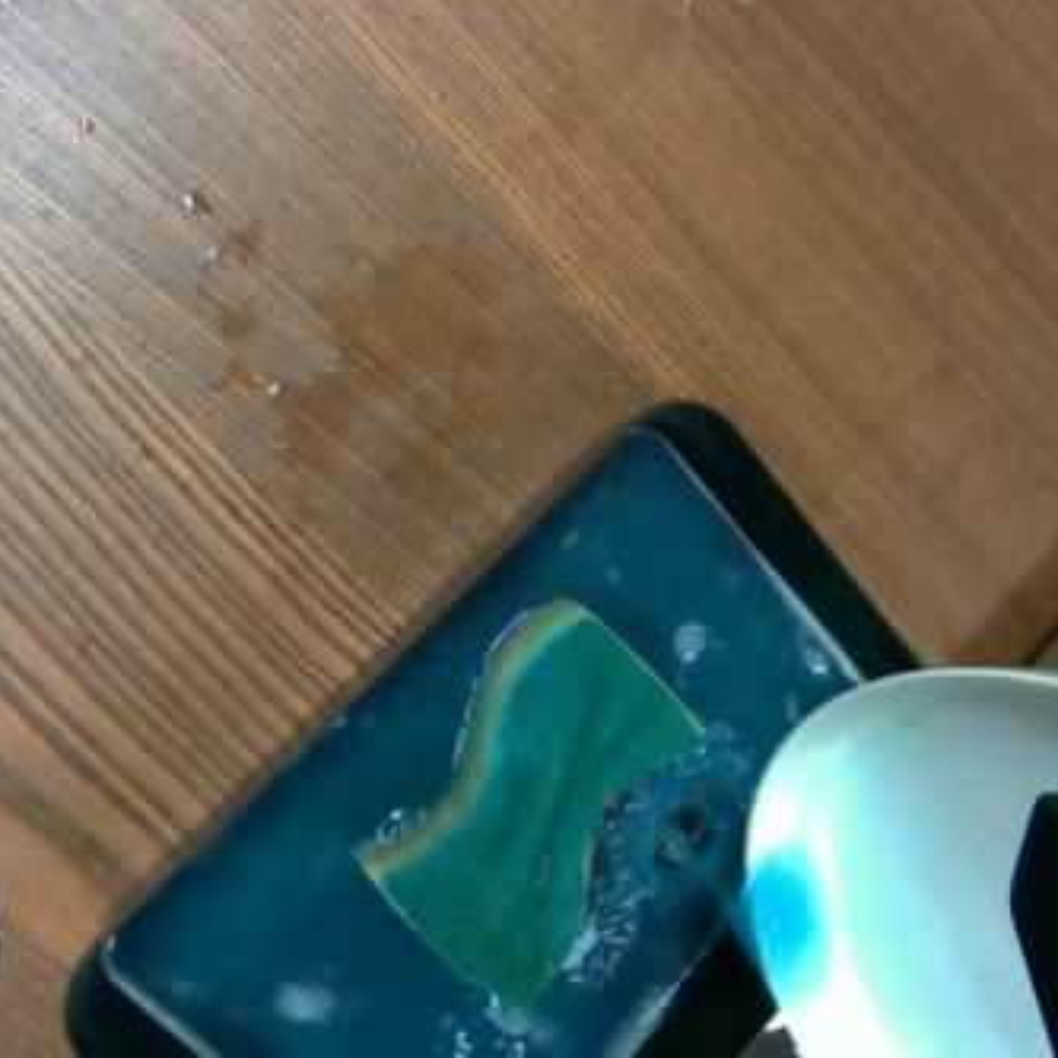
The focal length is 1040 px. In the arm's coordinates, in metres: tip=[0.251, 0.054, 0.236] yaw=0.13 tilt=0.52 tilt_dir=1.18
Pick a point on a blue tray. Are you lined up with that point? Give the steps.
Blue tray: at (265, 961)
Where the gripper would land: (288, 578)
Error right in the picture ≈ -0.006 m
Error up in the picture ≈ -0.125 m
Picture right, in the arm's axes = (cos(yaw), sin(yaw)) = (cos(0.13), sin(0.13)) = (0.992, 0.130)
Picture up, in the arm's axes = (-sin(yaw), cos(yaw)) = (-0.130, 0.992)
Move = error right × picture right + error up × picture up = -0.006 × (0.992, 0.130) + (-0.125) × (-0.130, 0.992) = (0.010, -0.125) m
Target = tip + move = (0.251, 0.054) + (0.010, -0.125) = (0.261, -0.071) m
Length of the move = √(0.010² + (-0.125)²) = 0.125 m
Lined up (within 0.02 m)? 0.125 ≥ 0.02, so no
